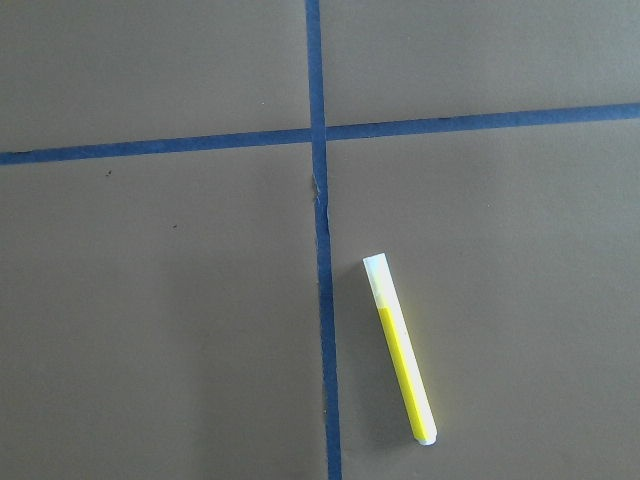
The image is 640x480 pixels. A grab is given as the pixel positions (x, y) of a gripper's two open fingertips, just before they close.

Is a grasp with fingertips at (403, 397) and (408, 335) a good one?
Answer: No

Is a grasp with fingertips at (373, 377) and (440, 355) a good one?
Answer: Yes

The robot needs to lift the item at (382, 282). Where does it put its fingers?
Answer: [[375, 351], [425, 339]]

